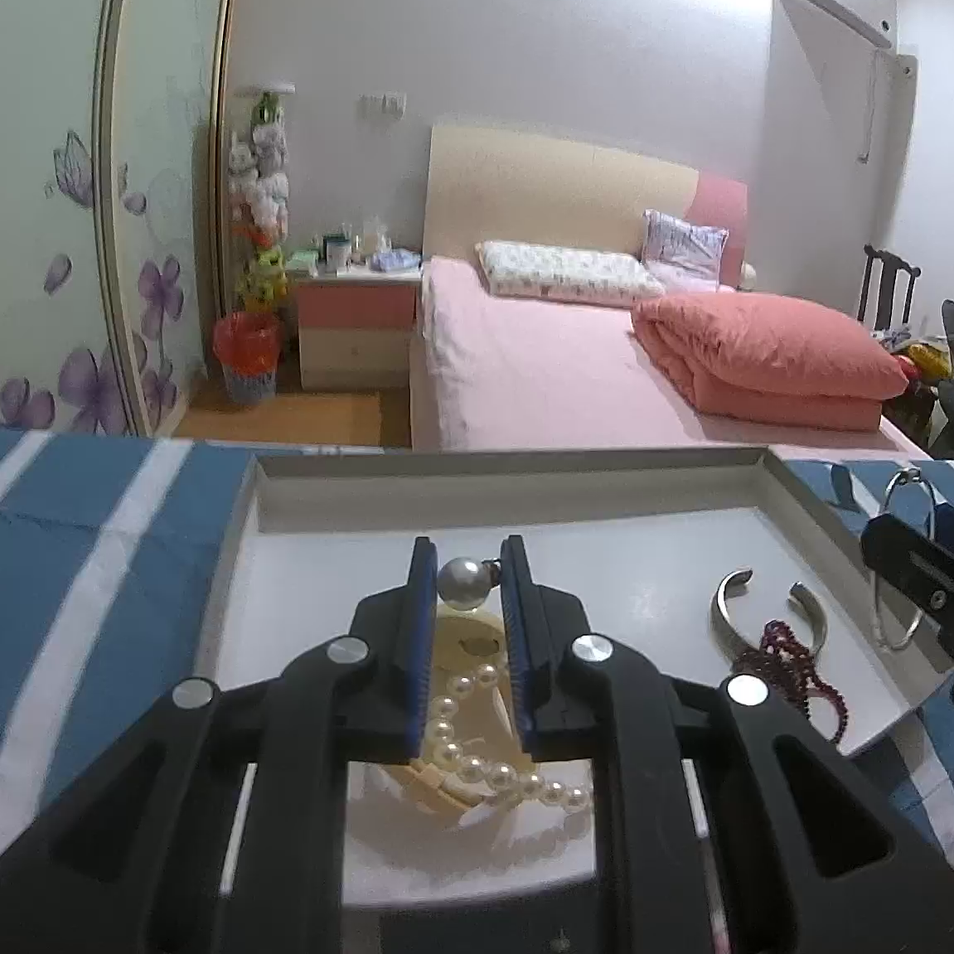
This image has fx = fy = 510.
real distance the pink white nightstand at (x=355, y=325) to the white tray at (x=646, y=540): 65.4 inches.
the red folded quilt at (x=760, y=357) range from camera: 39.3 inches.
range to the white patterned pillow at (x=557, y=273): 65.4 inches.
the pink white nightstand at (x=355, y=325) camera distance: 70.3 inches.
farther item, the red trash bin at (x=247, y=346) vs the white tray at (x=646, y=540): The red trash bin.
